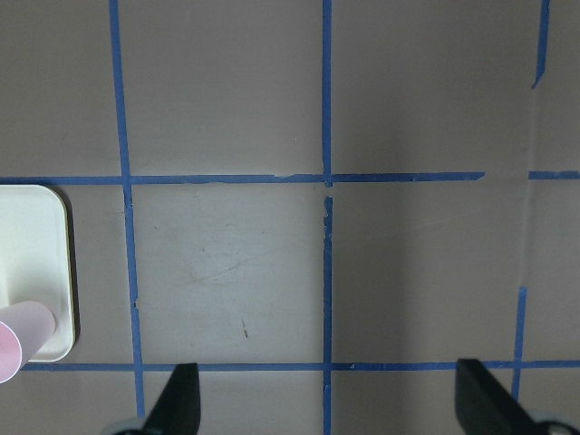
Q1. left or right of the gripper, the cup?
A1. left

Q2. how far forward along the approach axis is the cup relative to the finger tips
Use centimetres. No need to be exact.
A2. 31

